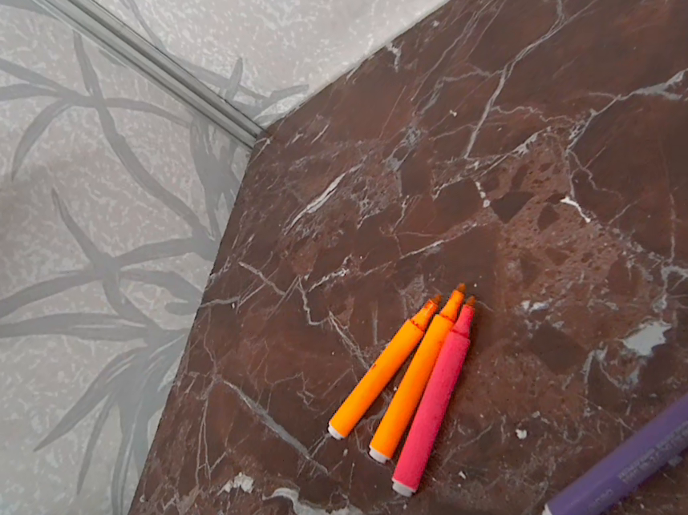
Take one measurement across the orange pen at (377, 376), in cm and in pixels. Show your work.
True size ≈ 12.0 cm
Edges: (333, 435), (439, 297)
Size in the image = √((439 - 333)² + (435 - 297)²) = 174 px
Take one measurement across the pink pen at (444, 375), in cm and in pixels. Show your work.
True size ≈ 12.2 cm
Edges: (400, 494), (473, 299)
Size in the image = √((473 - 400)² + (494 - 299)²) = 208 px
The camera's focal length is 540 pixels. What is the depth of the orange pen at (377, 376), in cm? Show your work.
Distance = focal length · true size / size in the image = 540 · 12.0 / 174 = 37.2 cm
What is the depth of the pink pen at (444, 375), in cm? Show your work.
Distance = focal length · true size / size in the image = 540 · 12.2 / 208 = 31.7 cm
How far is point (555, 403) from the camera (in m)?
0.289
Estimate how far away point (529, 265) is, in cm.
34.0
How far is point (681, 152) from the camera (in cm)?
29.5
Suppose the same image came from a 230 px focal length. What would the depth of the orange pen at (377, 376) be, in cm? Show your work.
Distance = focal length · true size / size in the image = 230 · 12.0 / 174 = 15.9 cm
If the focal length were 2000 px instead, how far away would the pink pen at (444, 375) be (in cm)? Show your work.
Distance = focal length · true size / size in the image = 2000 · 12.2 / 208 = 117.3 cm
